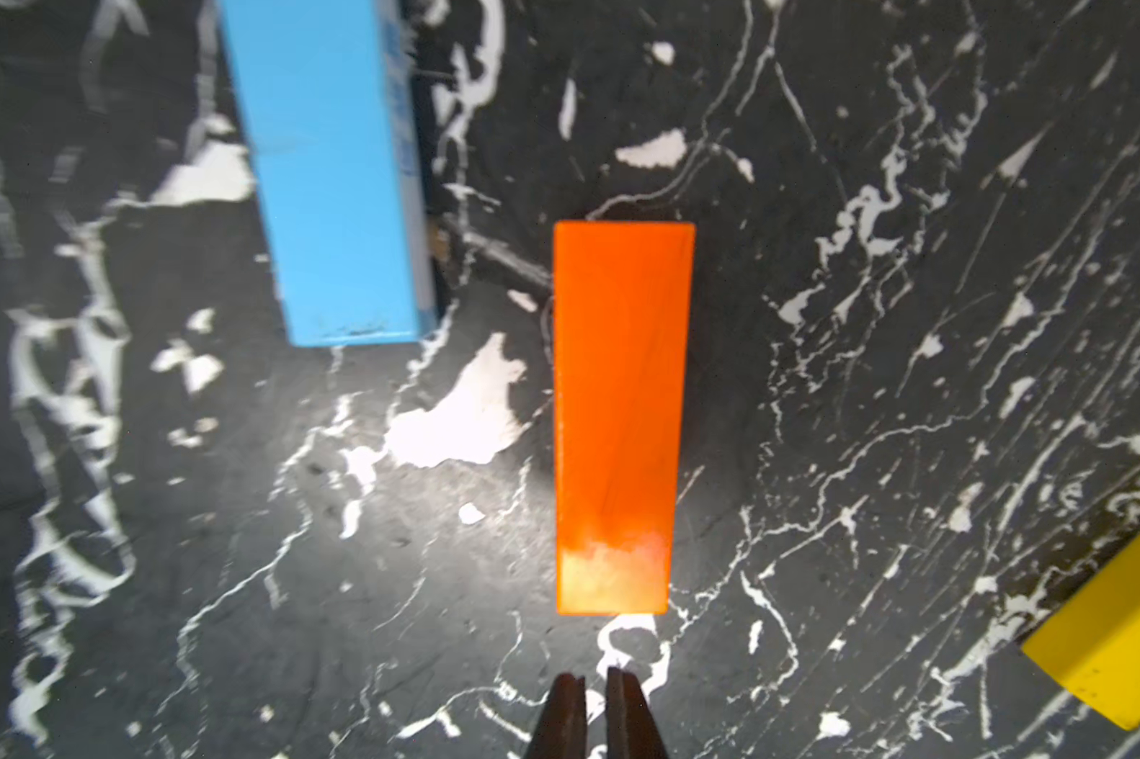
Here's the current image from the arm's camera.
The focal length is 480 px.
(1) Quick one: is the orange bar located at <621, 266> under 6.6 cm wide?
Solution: yes
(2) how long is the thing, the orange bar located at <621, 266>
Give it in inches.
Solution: Around 3.3 in, longest side.
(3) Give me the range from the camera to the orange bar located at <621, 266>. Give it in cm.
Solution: Roughly 10.0 cm from the viewpoint.
